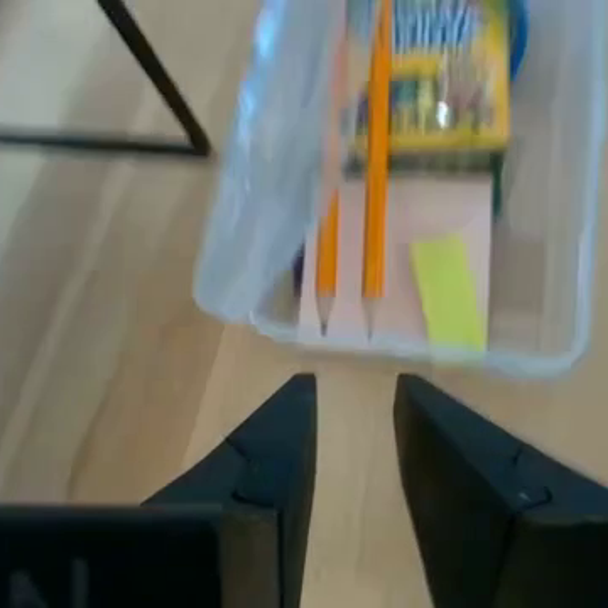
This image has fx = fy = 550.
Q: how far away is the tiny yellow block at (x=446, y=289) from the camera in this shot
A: 220 mm
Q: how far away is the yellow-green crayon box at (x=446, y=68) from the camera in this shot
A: 226 mm
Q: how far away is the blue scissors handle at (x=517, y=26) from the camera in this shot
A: 239 mm
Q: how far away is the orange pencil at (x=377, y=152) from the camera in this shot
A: 226 mm
